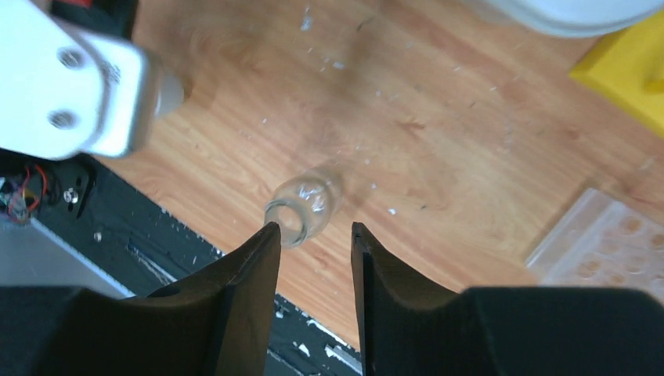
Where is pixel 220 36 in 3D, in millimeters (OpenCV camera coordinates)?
(-92, -127, 284)

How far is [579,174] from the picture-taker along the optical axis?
24.0cm

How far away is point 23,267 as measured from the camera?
1.373ft

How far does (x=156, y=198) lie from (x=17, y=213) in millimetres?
195

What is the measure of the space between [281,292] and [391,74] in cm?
22.6

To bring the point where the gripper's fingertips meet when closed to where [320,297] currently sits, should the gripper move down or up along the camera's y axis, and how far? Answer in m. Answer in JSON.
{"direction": "down", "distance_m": 0.087}

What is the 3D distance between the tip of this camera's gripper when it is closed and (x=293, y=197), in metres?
0.08

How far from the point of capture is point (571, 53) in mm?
224

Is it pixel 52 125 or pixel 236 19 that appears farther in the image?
pixel 236 19

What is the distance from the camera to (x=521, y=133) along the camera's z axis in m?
0.24

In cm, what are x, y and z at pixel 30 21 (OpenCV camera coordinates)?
(-8.9, -4.9, 9.9)

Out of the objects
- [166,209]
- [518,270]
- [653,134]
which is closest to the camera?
[653,134]

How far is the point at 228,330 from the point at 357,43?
236 millimetres

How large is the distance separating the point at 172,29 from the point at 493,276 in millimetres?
345

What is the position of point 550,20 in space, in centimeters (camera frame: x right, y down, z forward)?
(6.9, -5.2, 10.4)

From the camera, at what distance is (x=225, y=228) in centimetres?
33.0

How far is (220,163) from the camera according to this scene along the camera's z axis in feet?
1.03

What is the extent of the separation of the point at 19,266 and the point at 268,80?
41.3 centimetres

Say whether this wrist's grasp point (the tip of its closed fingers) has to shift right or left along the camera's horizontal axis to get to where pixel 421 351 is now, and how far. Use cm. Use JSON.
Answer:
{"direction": "right", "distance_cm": 2.0}

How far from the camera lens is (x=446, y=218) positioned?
27.3 cm

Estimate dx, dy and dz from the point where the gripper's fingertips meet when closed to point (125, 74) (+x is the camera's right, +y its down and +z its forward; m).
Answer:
(-0.061, -0.056, -0.039)

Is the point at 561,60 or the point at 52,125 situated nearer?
the point at 52,125

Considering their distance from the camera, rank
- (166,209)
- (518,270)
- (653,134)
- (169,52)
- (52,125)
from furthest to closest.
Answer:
1. (166,209)
2. (169,52)
3. (518,270)
4. (653,134)
5. (52,125)

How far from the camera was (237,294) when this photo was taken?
0.264 feet

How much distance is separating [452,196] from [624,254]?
0.410ft

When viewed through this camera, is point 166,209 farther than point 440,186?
Yes

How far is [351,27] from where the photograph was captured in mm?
255
